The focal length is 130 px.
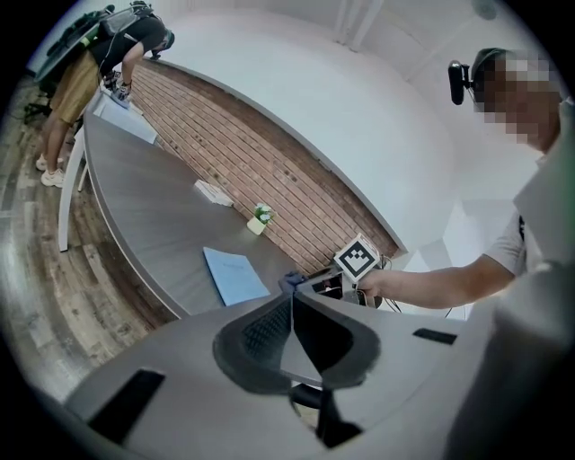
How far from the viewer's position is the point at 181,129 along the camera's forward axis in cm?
84.7

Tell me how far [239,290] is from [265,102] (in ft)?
3.686

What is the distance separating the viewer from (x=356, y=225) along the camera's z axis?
3.286 ft

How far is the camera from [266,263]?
0.554m

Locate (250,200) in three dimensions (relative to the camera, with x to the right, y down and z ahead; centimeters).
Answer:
(-28.3, -18.7, 93.9)

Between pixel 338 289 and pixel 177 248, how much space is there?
354 millimetres

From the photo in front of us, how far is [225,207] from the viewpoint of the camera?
79.6cm

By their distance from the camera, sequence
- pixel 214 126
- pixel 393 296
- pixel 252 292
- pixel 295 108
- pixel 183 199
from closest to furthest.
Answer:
1. pixel 393 296
2. pixel 252 292
3. pixel 183 199
4. pixel 295 108
5. pixel 214 126

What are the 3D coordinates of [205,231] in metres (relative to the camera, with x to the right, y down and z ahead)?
(-0.262, 0.014, 0.382)

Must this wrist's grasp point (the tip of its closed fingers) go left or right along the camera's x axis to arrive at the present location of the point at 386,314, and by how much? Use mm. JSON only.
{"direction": "right", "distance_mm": 47}

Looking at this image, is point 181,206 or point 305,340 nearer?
point 305,340

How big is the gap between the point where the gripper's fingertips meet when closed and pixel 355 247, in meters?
0.183

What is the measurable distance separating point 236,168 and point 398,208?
48.98 inches

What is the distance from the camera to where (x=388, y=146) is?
81.6cm

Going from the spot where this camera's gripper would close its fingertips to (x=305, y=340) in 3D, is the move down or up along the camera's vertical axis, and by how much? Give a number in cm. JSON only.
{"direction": "down", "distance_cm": 3.5}

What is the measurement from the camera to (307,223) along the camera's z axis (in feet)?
3.208

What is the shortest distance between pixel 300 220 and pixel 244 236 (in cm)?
46.0

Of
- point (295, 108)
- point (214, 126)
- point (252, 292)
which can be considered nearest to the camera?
point (252, 292)

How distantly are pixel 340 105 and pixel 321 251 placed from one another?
1.120m

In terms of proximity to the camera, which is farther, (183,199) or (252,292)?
(183,199)

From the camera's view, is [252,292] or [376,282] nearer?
[376,282]

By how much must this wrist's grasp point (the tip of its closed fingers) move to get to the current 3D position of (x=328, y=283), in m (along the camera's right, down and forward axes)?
(0.076, 0.070, 0.168)

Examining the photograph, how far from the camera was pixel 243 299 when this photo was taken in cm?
26.4

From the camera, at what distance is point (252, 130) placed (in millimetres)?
897

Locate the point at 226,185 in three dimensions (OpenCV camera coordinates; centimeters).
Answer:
(-46.1, -30.4, 91.9)

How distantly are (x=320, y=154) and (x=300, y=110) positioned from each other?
1.146 feet

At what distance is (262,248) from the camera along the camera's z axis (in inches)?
27.32
